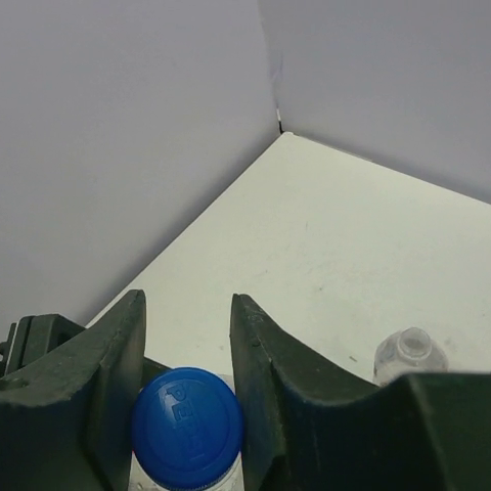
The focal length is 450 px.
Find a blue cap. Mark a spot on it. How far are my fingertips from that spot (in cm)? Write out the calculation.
Where the fingertips would meet: at (187, 299), depth ≈ 14.9 cm
Blue cap: at (187, 417), depth ≈ 10.4 cm
Ahead = object depth - fingertip depth = 10.4 - 14.9 = -4.5 cm
Right of the fingertips ≈ 0.1 cm
Down from the fingertips ≈ 2.2 cm
Total distance = sqrt(ahead^2 + right^2 + down^2) = sqrt((-4.5)^2 + 0.1^2 + 2.2^2) = 5.0 cm
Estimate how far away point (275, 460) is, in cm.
8.1
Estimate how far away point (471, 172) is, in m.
0.70
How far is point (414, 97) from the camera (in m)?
0.68
